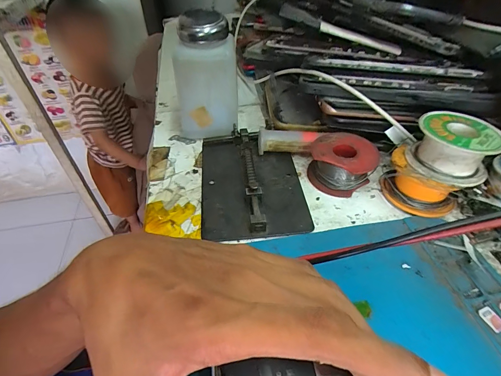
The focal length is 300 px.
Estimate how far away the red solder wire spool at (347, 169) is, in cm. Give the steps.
Opposite edges: (308, 165), (378, 165)
Real size ≈ 5.7 cm
Apparent size = 378 - 308 = 70 px
Depth = focal length * real size / apparent size = 300 * 5.7 / 70 = 24.4 cm
